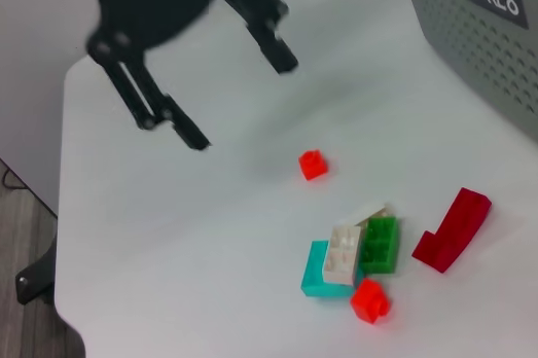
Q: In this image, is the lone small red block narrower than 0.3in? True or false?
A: False.
